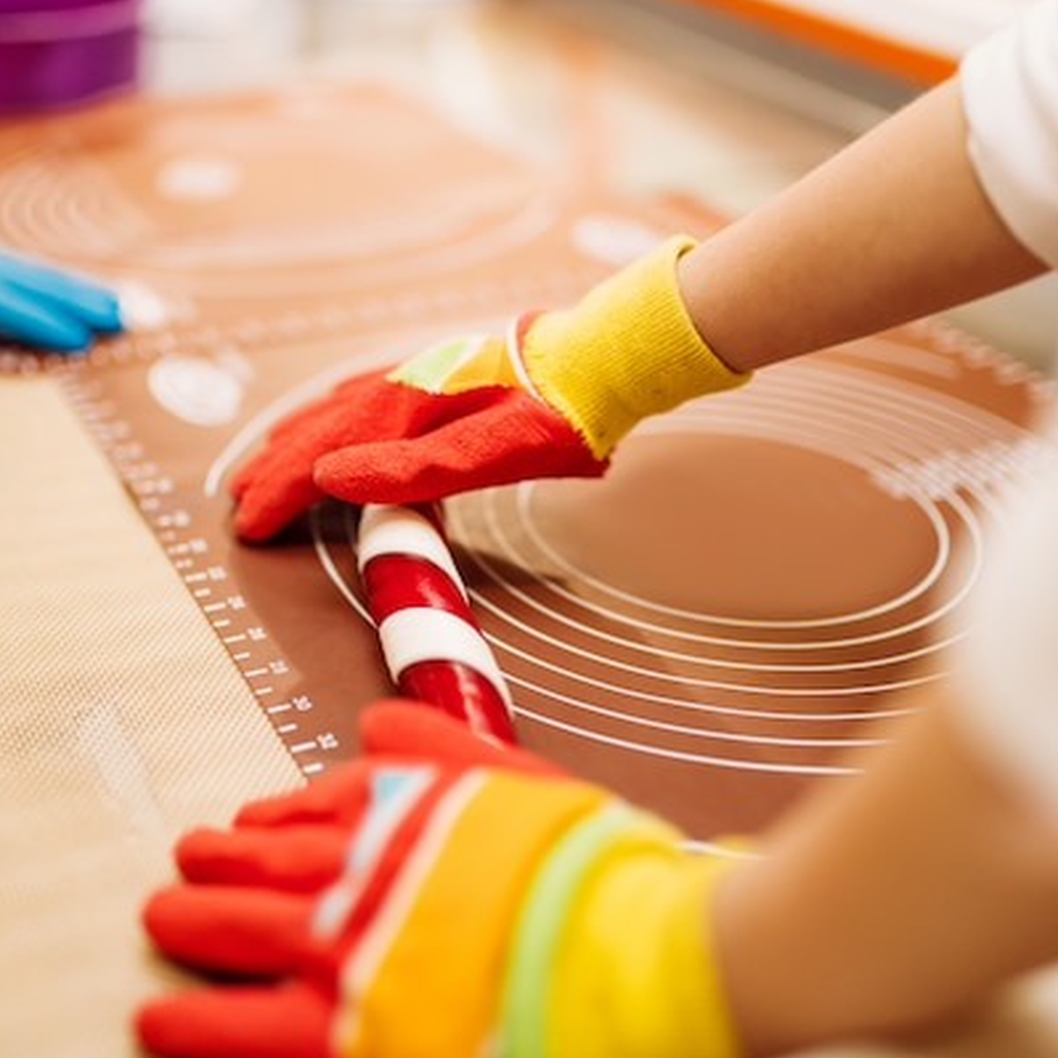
The span of the red and white striped candy near (428, 619) from edge to edge is 3.3 centimeters.
Measured point to point, the rainbow striped glove near (491, 404) and the red and white striped candy near (428, 619) are 10.4 centimeters apart.
